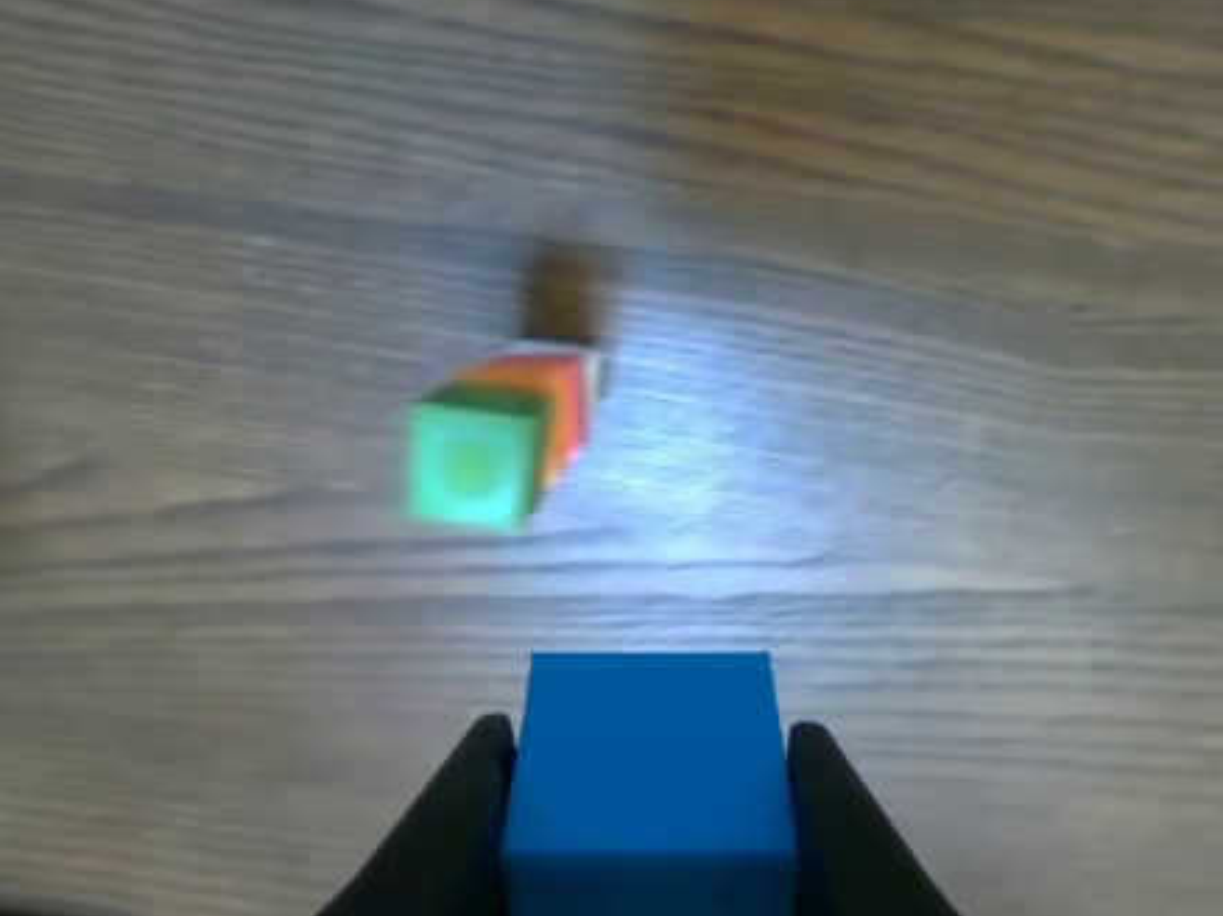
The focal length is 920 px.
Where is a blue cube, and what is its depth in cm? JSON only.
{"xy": [651, 839], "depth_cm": 7.7}
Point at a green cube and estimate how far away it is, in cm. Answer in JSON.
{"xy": [478, 423], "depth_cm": 19.5}
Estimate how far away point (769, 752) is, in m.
0.086
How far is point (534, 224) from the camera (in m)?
0.278
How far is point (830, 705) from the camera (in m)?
0.320
